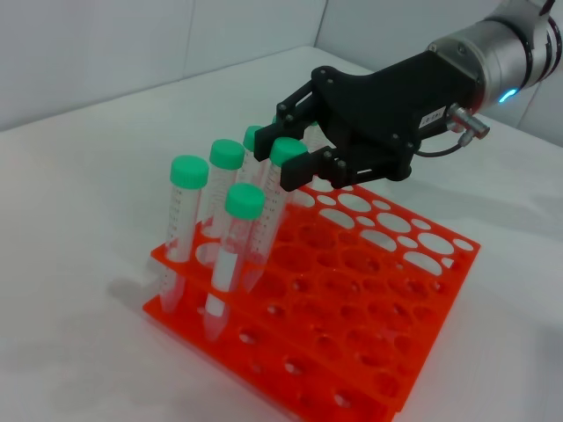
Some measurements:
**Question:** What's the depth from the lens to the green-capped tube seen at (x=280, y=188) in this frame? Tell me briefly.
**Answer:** 0.303 m.

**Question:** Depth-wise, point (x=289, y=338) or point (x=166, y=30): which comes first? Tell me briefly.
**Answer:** Looks like point (x=289, y=338).

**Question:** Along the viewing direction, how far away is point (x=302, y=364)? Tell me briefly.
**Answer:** It's about 0.321 m away.

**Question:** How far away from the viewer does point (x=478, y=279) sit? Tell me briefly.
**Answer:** The camera is 0.467 m from point (x=478, y=279).

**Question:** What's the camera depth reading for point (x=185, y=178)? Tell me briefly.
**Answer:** I'd say 0.260 m.

